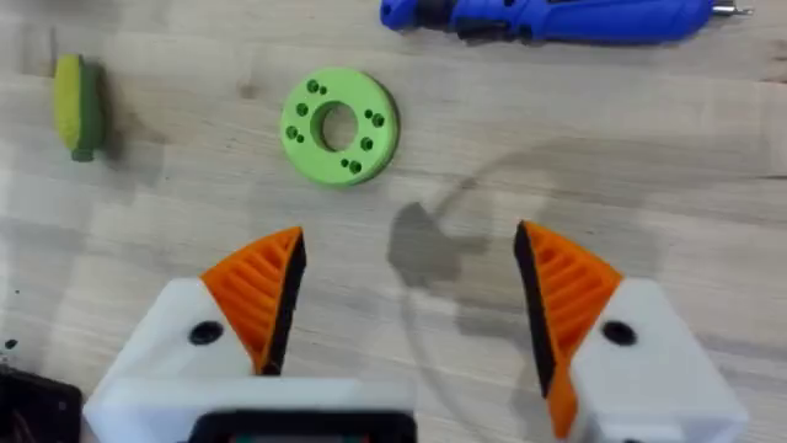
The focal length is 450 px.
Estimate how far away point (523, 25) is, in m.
0.289
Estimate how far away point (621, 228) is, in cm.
31.3
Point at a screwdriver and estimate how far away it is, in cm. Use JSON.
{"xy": [553, 19], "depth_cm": 28.0}
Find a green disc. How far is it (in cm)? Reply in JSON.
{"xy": [341, 127], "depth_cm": 35.2}
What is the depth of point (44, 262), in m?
0.430
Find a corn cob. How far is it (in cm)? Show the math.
Position in the image: (78, 103)
Edge pixels: (76, 55), (81, 161)
Size in pixels = √((81 - 76)² + (161 - 55)²) = 106 px
True size ≈ 9.1 cm
Depth = focal length × true size / size in pixels = 450 × 9.1 / 106 = 38.6 cm
